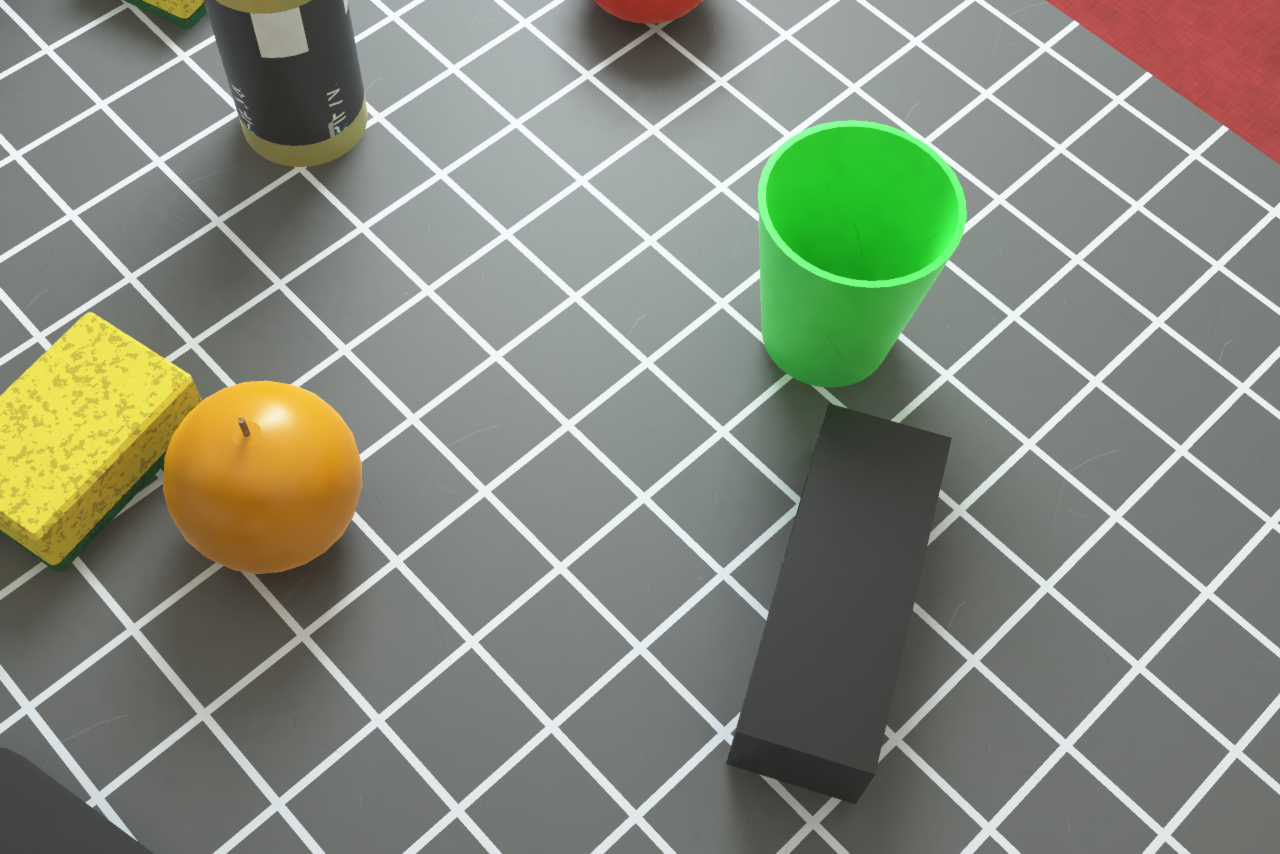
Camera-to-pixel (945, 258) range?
0.545 m.
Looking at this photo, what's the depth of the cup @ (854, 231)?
0.621 m.
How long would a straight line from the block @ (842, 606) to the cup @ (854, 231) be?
0.175 m.
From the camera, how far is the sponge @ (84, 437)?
0.561 m.
